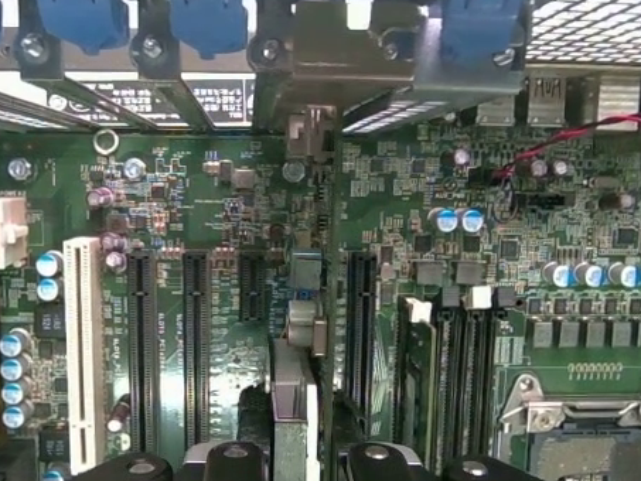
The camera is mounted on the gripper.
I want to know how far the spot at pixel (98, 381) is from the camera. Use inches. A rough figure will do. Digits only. 8
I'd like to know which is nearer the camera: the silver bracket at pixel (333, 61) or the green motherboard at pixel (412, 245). silver bracket
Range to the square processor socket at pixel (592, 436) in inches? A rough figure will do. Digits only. 9
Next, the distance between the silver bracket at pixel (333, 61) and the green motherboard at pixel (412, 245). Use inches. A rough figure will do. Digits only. 5
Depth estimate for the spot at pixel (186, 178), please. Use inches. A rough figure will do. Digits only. 8
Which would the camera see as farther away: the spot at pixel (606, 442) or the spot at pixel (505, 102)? spot at pixel (606, 442)
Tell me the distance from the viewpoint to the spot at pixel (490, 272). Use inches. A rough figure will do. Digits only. 9
